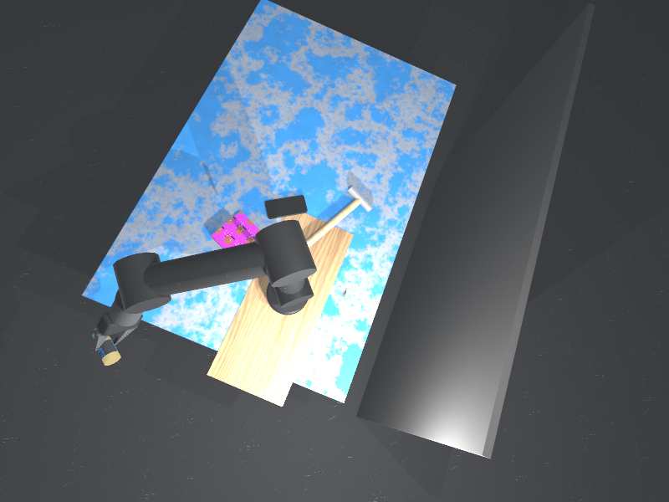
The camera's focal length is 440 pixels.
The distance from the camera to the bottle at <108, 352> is 1.18 m.
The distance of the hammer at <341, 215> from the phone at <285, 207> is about 0.20 m.
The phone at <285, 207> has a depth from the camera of 1.57 m.
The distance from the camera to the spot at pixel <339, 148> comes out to 1.69 m.
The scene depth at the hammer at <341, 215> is 1.58 m.
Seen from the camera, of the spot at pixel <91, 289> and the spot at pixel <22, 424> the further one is the spot at pixel <22, 424>.
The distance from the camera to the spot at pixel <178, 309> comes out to 1.41 m.
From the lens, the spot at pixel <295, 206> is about 1.57 m away.
